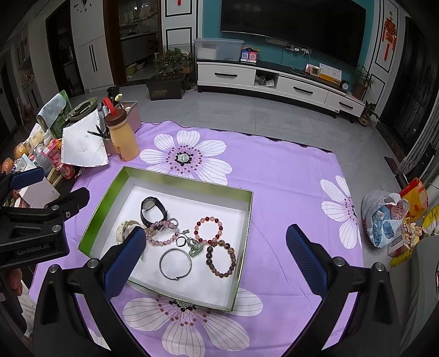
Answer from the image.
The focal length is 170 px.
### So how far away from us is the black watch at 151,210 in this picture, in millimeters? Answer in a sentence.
The camera is separated from the black watch at 151,210 by 346 mm.

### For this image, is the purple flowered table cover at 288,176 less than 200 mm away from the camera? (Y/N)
N.

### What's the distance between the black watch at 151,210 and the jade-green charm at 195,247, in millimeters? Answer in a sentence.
Between the black watch at 151,210 and the jade-green charm at 195,247, the distance is 129 mm.

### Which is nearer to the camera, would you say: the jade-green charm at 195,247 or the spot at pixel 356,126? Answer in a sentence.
In the comparison between the jade-green charm at 195,247 and the spot at pixel 356,126, the closer to the camera is the jade-green charm at 195,247.

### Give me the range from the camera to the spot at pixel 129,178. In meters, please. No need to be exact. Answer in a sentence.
The range from the camera to the spot at pixel 129,178 is 0.35 m.

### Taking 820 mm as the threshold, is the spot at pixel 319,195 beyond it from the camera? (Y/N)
N.

